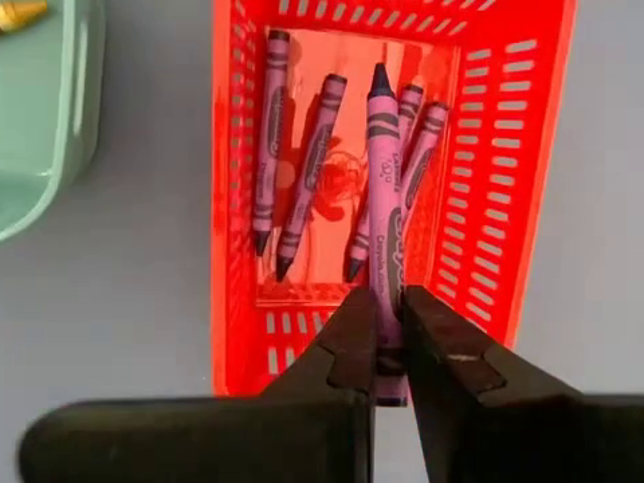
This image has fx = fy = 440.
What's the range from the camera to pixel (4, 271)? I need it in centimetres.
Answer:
The depth is 18.5 cm.
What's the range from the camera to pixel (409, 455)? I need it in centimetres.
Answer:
The depth is 24.1 cm.
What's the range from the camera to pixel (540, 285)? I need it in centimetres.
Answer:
The depth is 22.8 cm.
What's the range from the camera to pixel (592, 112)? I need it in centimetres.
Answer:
The depth is 20.8 cm.
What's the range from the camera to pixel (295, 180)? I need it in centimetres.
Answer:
The depth is 19.1 cm.
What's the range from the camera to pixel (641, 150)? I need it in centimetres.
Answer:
The depth is 21.8 cm.
